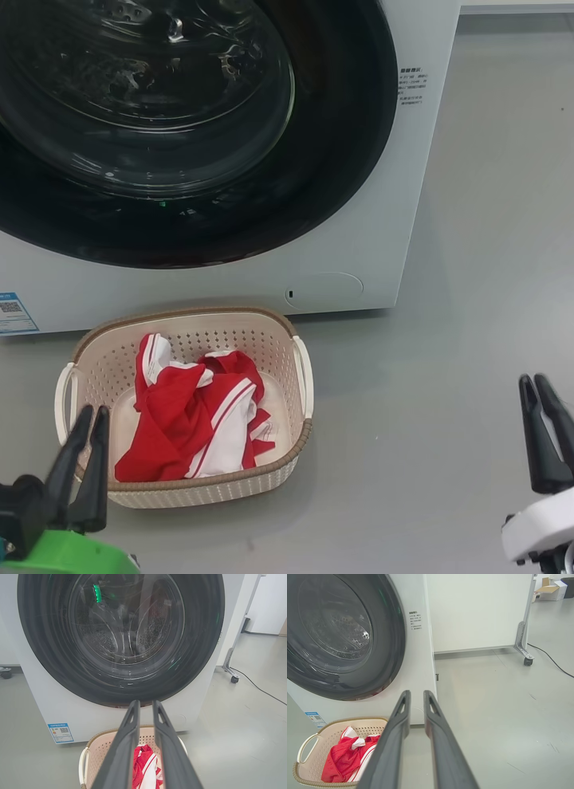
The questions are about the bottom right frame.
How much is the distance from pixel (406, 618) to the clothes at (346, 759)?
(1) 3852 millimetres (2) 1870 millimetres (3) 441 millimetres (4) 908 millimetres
(3) 441 millimetres
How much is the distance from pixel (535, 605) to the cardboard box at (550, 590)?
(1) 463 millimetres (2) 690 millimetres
(1) 463 millimetres
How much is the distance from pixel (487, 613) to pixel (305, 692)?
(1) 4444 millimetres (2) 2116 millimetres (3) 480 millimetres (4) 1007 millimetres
(4) 1007 millimetres
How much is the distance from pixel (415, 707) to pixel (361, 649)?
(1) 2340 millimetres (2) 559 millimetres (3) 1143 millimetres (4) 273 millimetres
(4) 273 millimetres
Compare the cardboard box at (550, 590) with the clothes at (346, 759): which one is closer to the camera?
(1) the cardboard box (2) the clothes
(2) the clothes
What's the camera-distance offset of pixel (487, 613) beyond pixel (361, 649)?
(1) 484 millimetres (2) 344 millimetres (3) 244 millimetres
(1) 484 millimetres
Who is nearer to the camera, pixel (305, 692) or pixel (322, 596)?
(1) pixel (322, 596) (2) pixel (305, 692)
(1) pixel (322, 596)
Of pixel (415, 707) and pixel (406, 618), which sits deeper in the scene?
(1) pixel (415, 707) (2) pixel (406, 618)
(1) pixel (415, 707)
